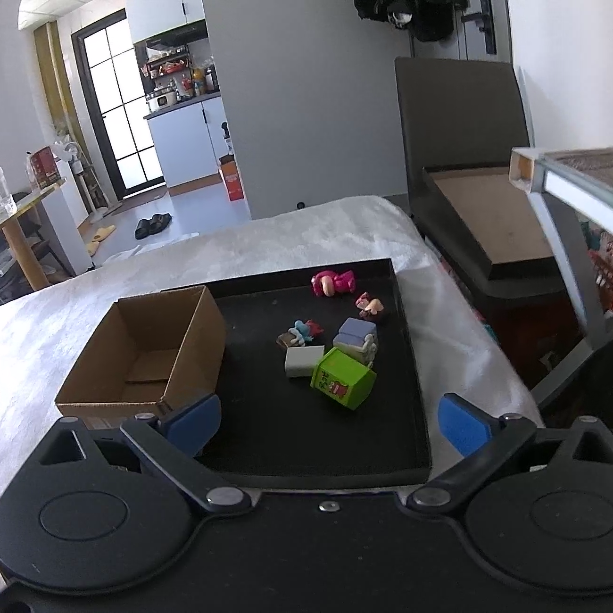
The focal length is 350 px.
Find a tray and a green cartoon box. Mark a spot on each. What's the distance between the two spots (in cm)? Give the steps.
Tray: at (284, 435), depth ~ 33.9 cm
Green cartoon box: at (344, 379), depth ~ 33.3 cm
Gap across the image ~ 8.5 cm
Depth gap = 33.9 - 33.3 = 0.6 cm
Total distance = sqrt(gap across the image**2 + depth gap**2) = sqrt(8.5**2 + 0.6**2) = 8.5 cm
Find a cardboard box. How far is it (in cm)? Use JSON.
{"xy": [153, 356], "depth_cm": 44.5}
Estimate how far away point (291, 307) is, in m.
0.51
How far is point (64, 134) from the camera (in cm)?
223.9
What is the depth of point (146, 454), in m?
0.07
